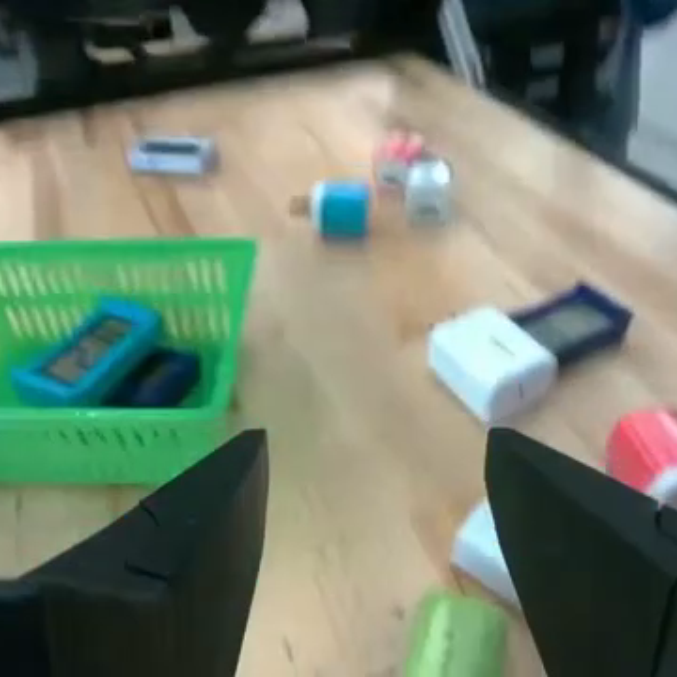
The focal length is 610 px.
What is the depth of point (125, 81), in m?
0.58
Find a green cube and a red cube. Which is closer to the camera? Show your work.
Green cube: pixel (456, 636), depth ≈ 17.3 cm
Red cube: pixel (662, 452), depth ≈ 21.8 cm
Depths: 17.3 < 21.8
Closer: green cube
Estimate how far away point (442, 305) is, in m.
0.33
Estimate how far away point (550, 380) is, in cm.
26.9
